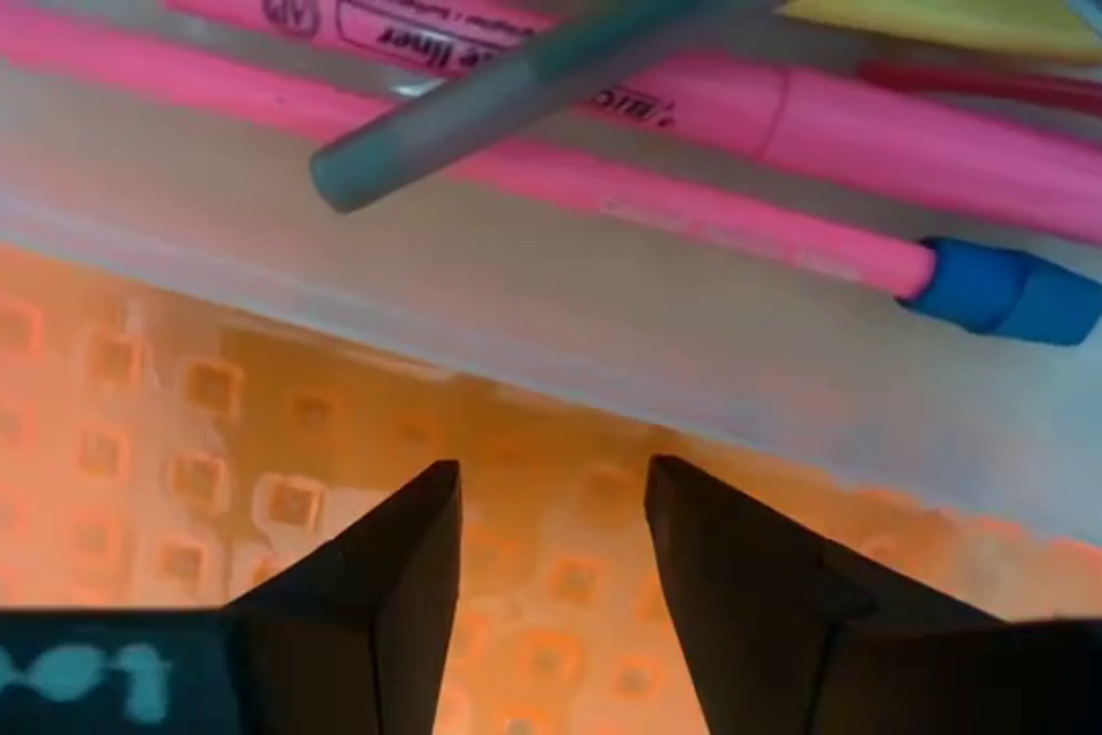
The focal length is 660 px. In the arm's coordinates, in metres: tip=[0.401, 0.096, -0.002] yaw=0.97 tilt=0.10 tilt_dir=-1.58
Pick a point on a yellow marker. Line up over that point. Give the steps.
Yellow marker: pixel (1035, 29)
Spot straight below the gripper: (563, 487)
Gap right in the picture: about 0.051 m
Gap up in the picture: about 0.067 m
Picture right, in the arm's axes = (cos(yaw), sin(yaw)) = (cos(0.97), sin(0.97)) = (0.565, 0.825)
Picture up, in the arm's axes = (-sin(yaw), cos(yaw)) = (-0.825, 0.565)
Move = gap right * picture right + gap up * picture up = 0.051 * (0.565, 0.825) + 0.067 * (-0.825, 0.565) = (-0.026, 0.080) m
New position = tip + move = (0.401, 0.096) + (-0.026, 0.080) = (0.375, 0.176) m
Length of the move = sqrt((-0.026)^2 + 0.080^2) = 0.084 m
Lined up before moving (within 0.02 m)? 0.084 >= 0.02, so no
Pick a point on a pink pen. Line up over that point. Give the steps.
Pink pen: pixel (998, 292)
Spot straight below the gripper: (563, 487)
Gap right in the picture: about 0.054 m
Gap up in the picture: about 0.037 m
Picture right, in the arm's axes = (cos(yaw), sin(yaw)) = (cos(0.97), sin(0.97)) = (0.565, 0.825)
Picture up, in the arm's axes = (-sin(yaw), cos(yaw)) = (-0.825, 0.565)
Move = gap right * picture right + gap up * picture up = 0.054 * (0.565, 0.825) + 0.037 * (-0.825, 0.565) = (0.000, 0.065) m
New position = tip + move = (0.401, 0.096) + (0.000, 0.065) = (0.401, 0.161) m
Length of the move = sqrt(0.000^2 + 0.065^2) = 0.065 m
Lined up before moving (within 0.02 m)? 0.065 >= 0.02, so no
